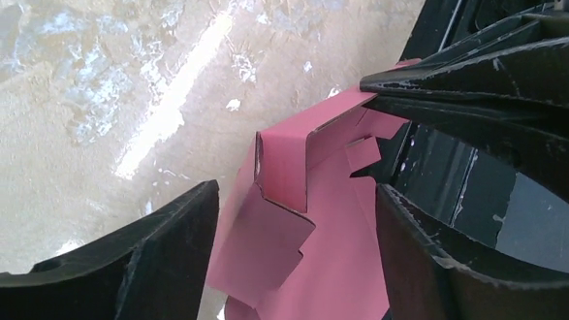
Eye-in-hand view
### Distance of the pink sheet at pixel (x=324, y=305) from the lens in cm? A rough figure will do. Write numbers in words.
Twenty-five centimetres.

### Is the pink sheet at pixel (x=324, y=305) to the gripper's left or to its right?
Right.

